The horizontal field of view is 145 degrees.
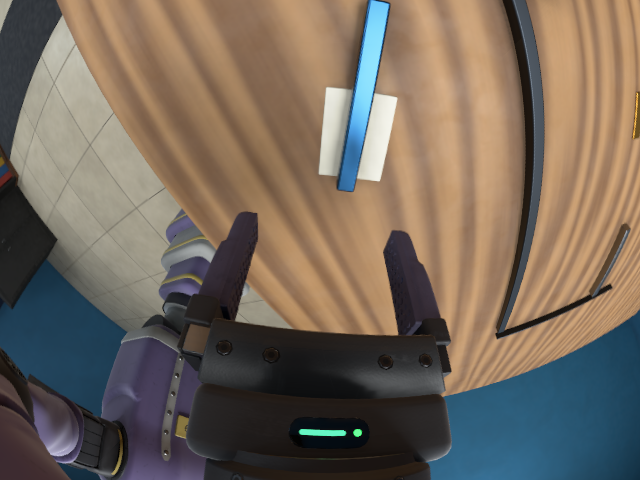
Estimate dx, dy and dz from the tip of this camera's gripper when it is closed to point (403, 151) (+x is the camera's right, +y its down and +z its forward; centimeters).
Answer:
(6.2, -6.4, 4.8)

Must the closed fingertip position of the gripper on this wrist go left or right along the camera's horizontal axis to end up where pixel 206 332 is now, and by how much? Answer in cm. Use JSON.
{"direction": "left", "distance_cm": 3.8}

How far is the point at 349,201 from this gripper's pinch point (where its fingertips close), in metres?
0.09

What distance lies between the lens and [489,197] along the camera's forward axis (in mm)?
196

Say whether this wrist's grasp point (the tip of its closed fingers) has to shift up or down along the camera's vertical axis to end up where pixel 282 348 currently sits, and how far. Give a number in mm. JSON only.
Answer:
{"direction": "down", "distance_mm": 33}

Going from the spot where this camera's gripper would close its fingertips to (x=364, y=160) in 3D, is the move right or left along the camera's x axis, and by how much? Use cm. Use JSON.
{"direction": "right", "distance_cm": 3.2}

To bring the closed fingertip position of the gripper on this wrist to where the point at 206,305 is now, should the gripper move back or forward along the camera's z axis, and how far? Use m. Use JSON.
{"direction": "back", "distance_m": 0.054}

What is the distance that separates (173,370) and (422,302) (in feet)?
1.46

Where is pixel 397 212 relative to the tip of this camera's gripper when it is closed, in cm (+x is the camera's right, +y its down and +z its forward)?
(6.7, -2.1, 8.7)

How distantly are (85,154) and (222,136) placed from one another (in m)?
1.58

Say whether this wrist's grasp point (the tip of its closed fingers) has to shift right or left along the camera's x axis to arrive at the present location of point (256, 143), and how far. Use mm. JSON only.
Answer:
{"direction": "left", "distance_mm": 51}

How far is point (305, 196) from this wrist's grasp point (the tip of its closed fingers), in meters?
0.09

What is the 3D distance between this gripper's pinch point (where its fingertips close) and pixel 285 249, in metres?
0.13

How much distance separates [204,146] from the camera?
0.605ft

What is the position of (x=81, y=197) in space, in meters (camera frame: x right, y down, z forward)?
(-1.660, -0.296, 1.182)

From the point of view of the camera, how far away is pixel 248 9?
113mm

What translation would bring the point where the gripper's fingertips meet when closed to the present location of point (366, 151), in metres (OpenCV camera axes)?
(0.033, -0.063, 0.049)

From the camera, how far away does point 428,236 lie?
0.23m

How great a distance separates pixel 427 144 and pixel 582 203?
0.23 metres

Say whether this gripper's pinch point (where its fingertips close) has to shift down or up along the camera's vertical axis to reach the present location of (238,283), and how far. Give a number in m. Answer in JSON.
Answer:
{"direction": "down", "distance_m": 0.021}
